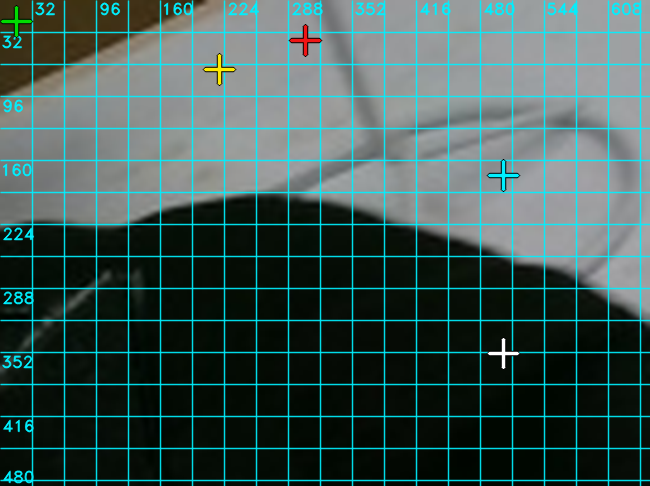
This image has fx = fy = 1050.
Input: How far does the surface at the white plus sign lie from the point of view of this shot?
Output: 0.189 meters
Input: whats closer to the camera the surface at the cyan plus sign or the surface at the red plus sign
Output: the surface at the cyan plus sign
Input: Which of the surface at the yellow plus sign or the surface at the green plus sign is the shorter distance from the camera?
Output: the surface at the yellow plus sign
